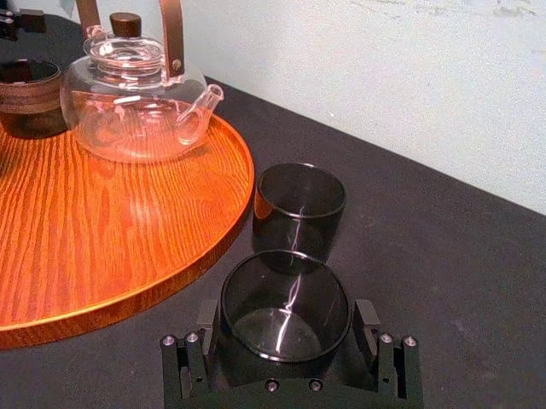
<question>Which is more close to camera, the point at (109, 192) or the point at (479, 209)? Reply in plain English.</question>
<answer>That would be the point at (109, 192).</answer>
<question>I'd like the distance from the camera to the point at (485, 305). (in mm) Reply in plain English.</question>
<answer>It's about 254 mm away.</answer>
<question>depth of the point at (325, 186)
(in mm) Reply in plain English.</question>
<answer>270 mm.</answer>
